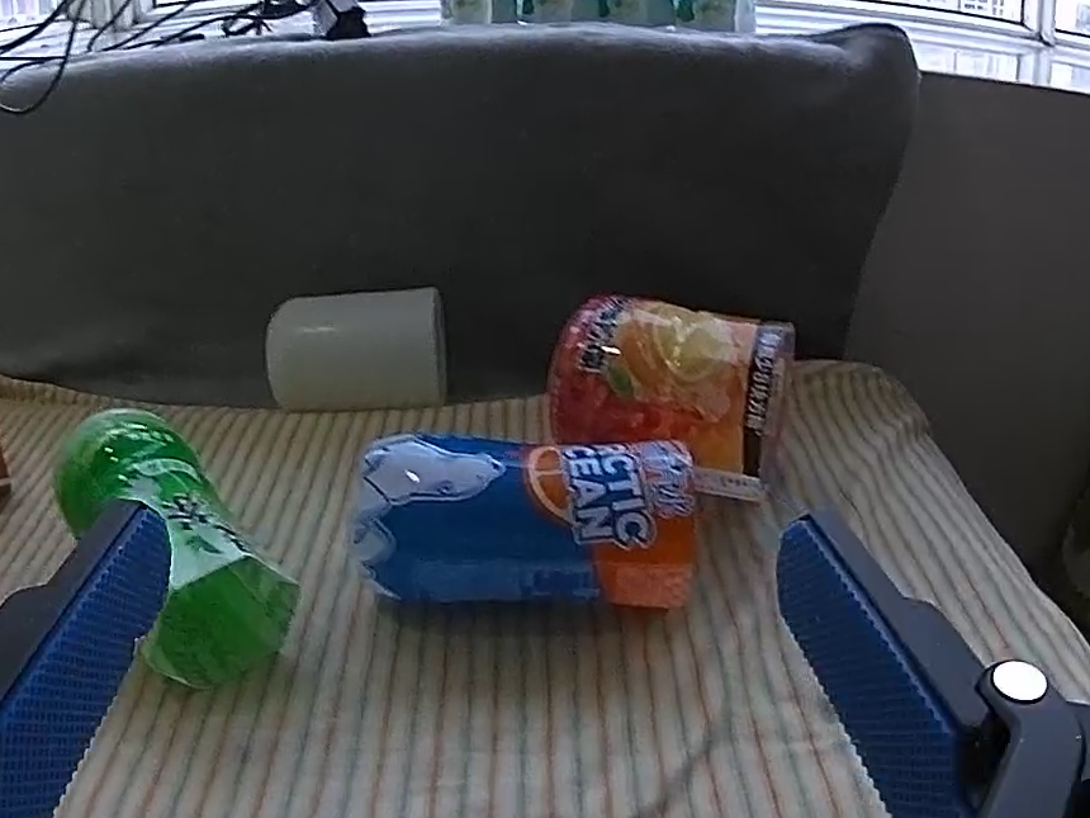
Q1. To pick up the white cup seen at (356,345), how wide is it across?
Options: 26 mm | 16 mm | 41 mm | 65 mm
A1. 65 mm

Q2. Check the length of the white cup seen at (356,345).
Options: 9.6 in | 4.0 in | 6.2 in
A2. 4.0 in

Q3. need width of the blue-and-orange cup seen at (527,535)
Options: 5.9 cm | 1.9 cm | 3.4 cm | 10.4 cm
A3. 5.9 cm

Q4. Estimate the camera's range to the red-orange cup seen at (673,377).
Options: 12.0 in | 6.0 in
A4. 12.0 in

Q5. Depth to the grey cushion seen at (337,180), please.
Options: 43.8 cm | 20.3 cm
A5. 43.8 cm

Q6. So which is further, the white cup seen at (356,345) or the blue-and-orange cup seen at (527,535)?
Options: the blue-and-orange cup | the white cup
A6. the white cup

